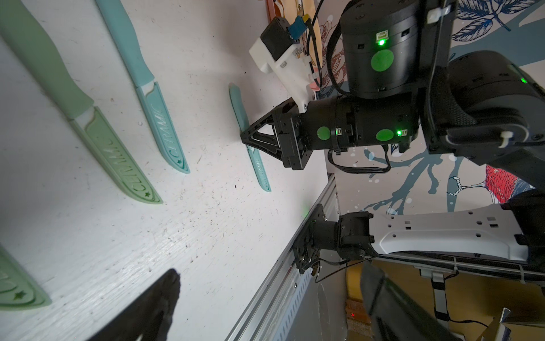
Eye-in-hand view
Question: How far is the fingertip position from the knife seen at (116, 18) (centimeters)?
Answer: About 22 centimeters from the knife seen at (116, 18).

